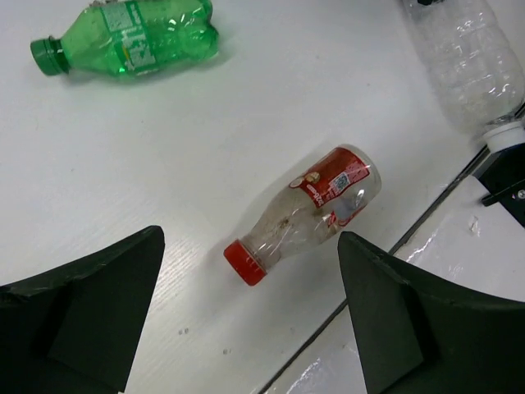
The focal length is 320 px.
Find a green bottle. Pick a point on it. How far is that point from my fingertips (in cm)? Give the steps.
Where the fingertips would meet: at (249, 236), depth ≈ 14.9 cm
Green bottle: at (130, 38), depth ≈ 26.9 cm
Ahead = object depth - fingertip depth = 26.9 - 14.9 = 12.0 cm
Right of the fingertips ≈ -10.6 cm
Down from the fingertips ≈ -15.2 cm
Total distance = √(ahead² + right² + down²) = √(12.0² + (-10.6)² + (-15.2)²) = 22.1 cm
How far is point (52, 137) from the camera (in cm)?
29.9
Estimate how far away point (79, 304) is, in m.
0.083
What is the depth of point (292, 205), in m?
0.265
